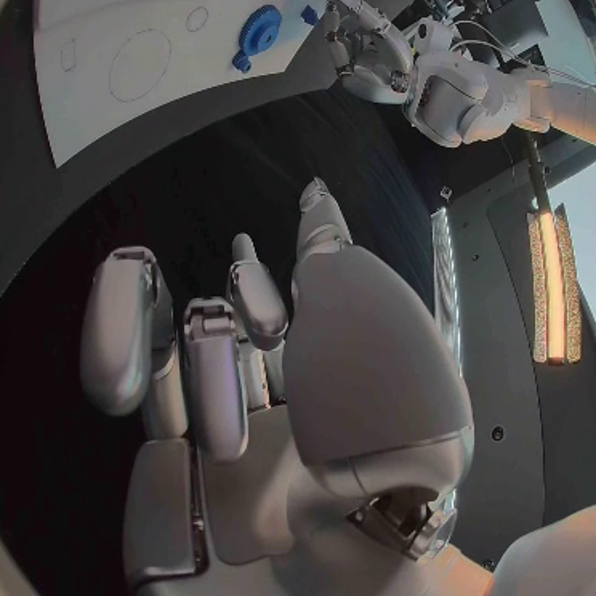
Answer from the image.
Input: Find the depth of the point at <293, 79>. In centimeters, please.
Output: Looks like 40.9 cm.
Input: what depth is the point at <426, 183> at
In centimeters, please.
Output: 233.7 cm from the camera.
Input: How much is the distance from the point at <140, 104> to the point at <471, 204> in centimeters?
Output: That's roughly 295.4 cm.
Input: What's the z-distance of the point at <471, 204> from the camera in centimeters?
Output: The camera is 195.6 cm from the point at <471, 204>.
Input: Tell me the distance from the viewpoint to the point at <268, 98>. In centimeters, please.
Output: 40.1 cm from the camera.
